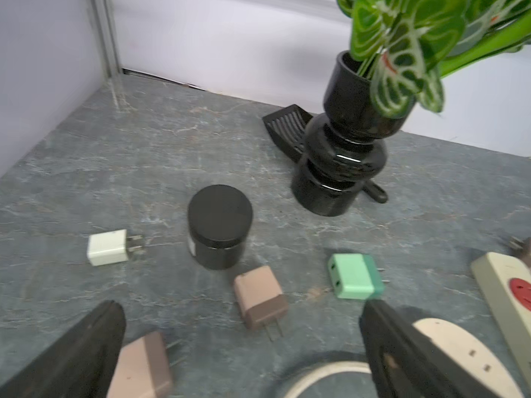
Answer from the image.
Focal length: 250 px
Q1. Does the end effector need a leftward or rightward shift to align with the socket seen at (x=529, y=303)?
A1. right

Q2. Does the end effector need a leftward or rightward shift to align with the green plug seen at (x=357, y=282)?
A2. right

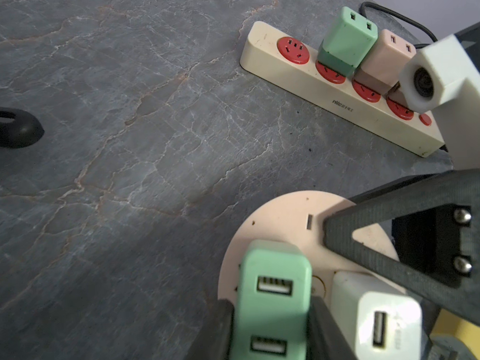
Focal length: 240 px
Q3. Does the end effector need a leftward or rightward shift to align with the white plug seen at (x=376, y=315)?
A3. right

